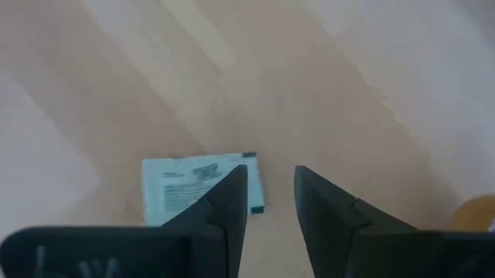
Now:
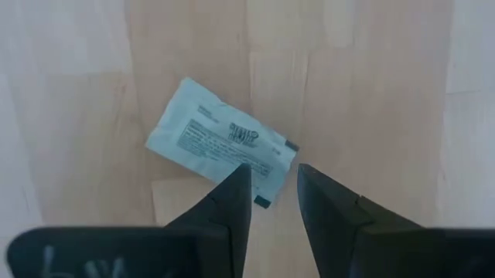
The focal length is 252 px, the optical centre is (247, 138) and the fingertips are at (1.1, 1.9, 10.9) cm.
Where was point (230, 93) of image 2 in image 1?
[178, 148]
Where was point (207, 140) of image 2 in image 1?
[183, 193]
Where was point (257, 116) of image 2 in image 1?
[208, 151]
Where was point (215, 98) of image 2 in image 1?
[171, 160]
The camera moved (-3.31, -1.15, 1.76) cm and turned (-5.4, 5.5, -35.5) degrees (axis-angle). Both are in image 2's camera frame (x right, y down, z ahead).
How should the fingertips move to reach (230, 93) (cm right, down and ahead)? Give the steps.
Match in image 1: (178, 148)
Lens distortion: small
Corrected for the turn = (178, 148) rotated by (5.4, -5.5, 35.5) degrees = (167, 75)
Disparity in x = 167 - 230 = -63 px
Pixels from centre = 167 - 247 = -80 px
Depth = (focal length · move right - pixels from centre · move ahead) / disparity = (252 · (-3.31) - (-80) · 1.76) / (-63) = (-834.12 - (-140.8)) / (-63) = -693.32 / (-63) = 11.0 cm
Right of the camera = (x - centre x) · depth / focal length = (230 - 247) · 11.0 / 252 = -0.7 cm
Down from the camera = (y - centre y) · depth / focal length = (93 - 138) · 11.0 / 252 = -2.0 cm
Offset = (right, down, depth) - fingertips = (-0.7, -2.0, 11.0) - (1.1, 1.9, 10.9) = (-1.8, -3.9, 0.1) cm
Between the fingers? no
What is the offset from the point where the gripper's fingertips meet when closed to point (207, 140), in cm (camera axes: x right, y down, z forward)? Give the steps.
Match in image 1: (183, 193)
Lens distortion: small
Corrected for the turn = (183, 193) rotated by (5.4, -5.5, 35.5) degrees = (145, 116)
Disparity in x = 145 - 207 = -62 px
Pixels from centre = 145 - 247 = -102 px
Depth = (focal length · move right - pixels from centre · move ahead) / disparity = (252 · (-3.31) - (-102) · 1.76) / (-62) = (-834.12 - (-179.52)) / (-62) = -654.6 / (-62) = 10.6 cm
Right of the camera = (x - centre x) · depth / focal length = (207 - 247) · 10.6 / 252 = -1.7 cm
Down from the camera = (y - centre y) · depth / focal length = (140 - 138) · 10.6 / 252 = 0.1 cm
Offset = (right, down, depth) - fingertips = (-1.7, 0.1, 10.6) - (1.1, 1.9, 10.9) = (-2.8, -1.8, -0.3) cm
Between the fingers? maybe
